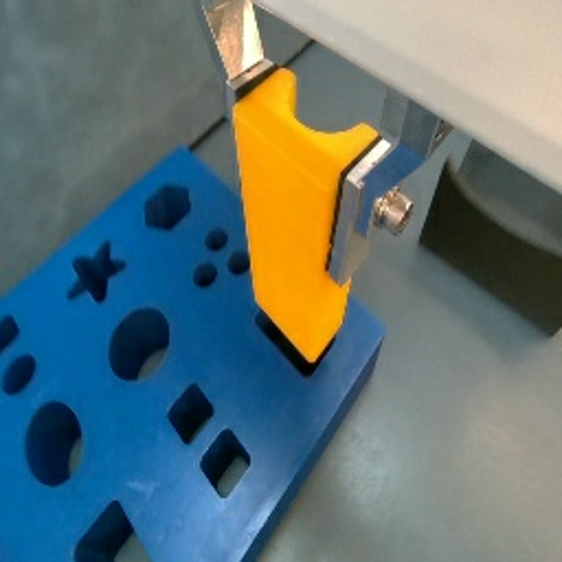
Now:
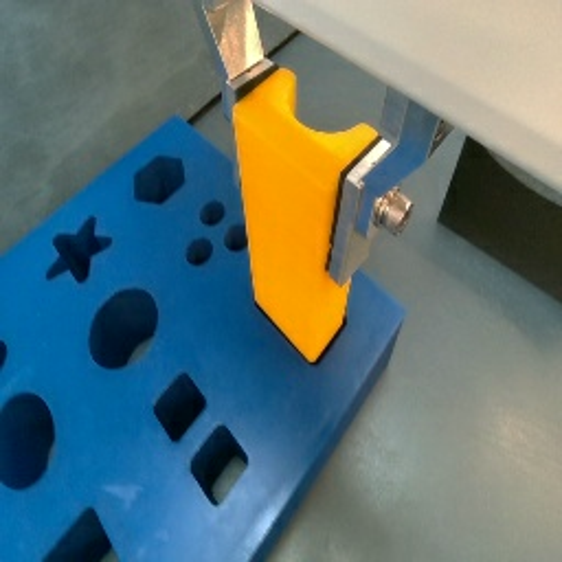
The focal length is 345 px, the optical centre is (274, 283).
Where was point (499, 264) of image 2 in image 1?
[472, 283]
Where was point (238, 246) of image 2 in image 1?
[240, 270]
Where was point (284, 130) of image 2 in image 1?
moved
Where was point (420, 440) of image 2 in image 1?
[400, 441]
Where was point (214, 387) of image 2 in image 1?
[220, 396]
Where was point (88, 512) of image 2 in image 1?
[114, 504]
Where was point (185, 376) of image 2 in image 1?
[195, 387]
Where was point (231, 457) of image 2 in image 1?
[234, 458]
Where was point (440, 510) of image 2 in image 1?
[416, 501]
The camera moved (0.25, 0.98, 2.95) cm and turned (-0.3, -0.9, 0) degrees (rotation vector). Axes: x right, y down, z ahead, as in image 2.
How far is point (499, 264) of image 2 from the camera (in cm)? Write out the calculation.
Same point in image 1: (472, 283)
Lens distortion: small
With the camera's turn undone = (472, 283) rotated by (0.3, 0.9, 0) degrees = (479, 281)
Disparity in x = 479 - 499 = -20 px
Pixels from centre = 479 - 274 = 205 px
Depth = (focal length × move right - pixels from centre × move ahead) / disparity = (345 × 0.25 - 205 × 2.95) / (-20) = (86.25 - 604.75) / (-20) = -518.5 / (-20) = 25.9 cm
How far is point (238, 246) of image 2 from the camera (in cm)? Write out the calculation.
Same point in image 1: (240, 270)
Lens distortion: small, but non-square pixels can throw off triangulation
Depth ≈ 25.0 cm
